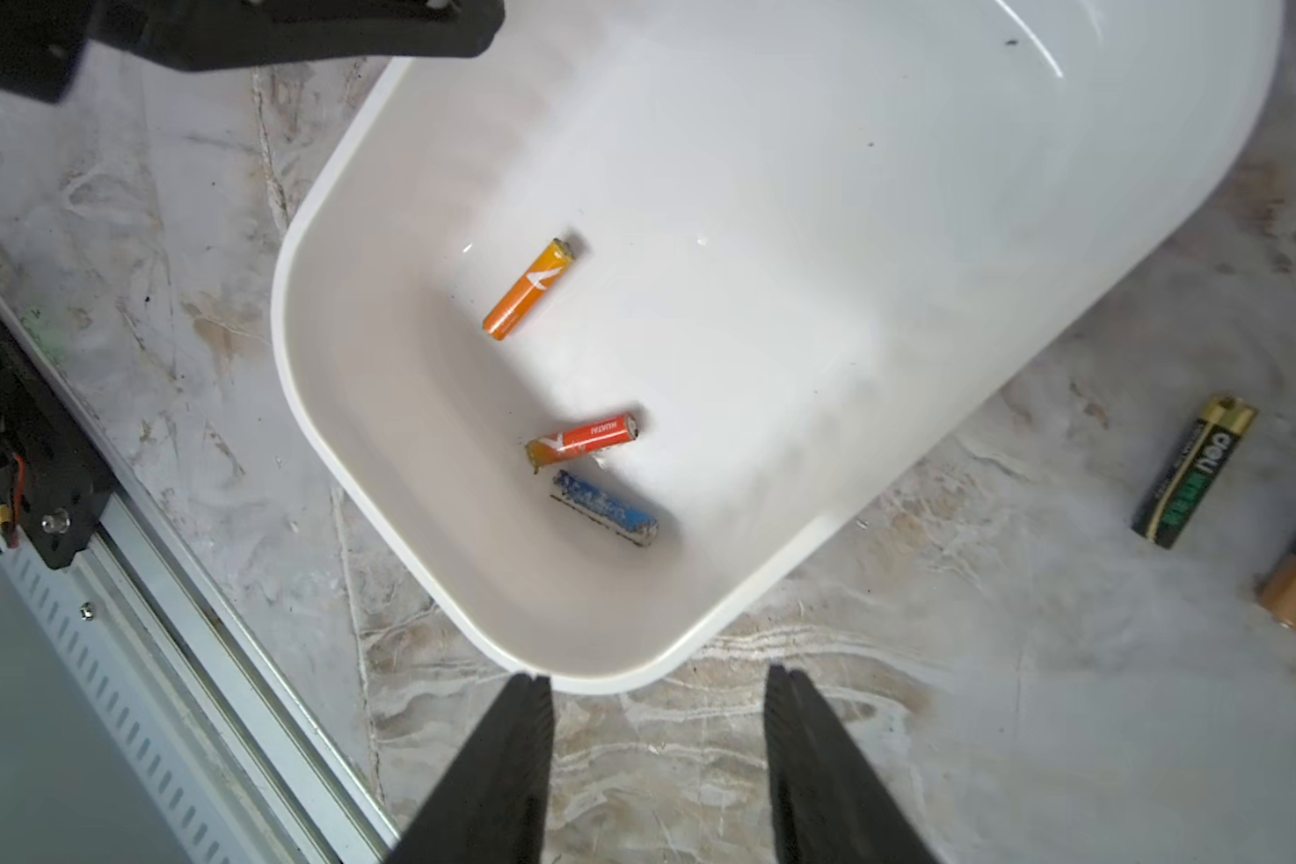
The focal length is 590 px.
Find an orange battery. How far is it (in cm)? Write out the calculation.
Location: (552, 264)
Endpoints: (490, 334), (567, 245)
Span in the image = sqrt((567 - 490)**2 + (334 - 245)**2) = 118 px
Actual span ~ 4.4 cm
Distance from the camera = focal length * actual span / span in the image = 590 * 4.4 / 118 = 22.0 cm
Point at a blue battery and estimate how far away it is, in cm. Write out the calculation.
Location: (605, 509)
Endpoints: (553, 482), (654, 535)
Span in the image = sqrt((654 - 553)**2 + (535 - 482)**2) = 114 px
Actual span ~ 4.3 cm
Distance from the camera = focal length * actual span / span in the image = 590 * 4.3 / 114 = 22.3 cm
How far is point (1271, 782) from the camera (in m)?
0.170
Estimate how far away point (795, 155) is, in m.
0.200
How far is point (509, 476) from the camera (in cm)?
22.3
